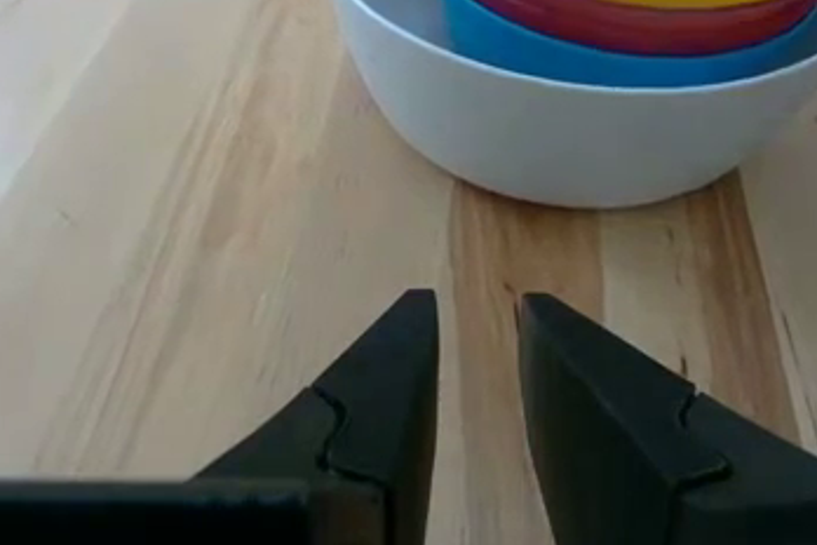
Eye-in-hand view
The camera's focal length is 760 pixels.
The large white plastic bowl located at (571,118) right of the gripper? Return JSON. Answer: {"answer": true}
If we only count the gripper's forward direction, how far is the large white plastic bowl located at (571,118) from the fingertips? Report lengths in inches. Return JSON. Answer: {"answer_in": 3}
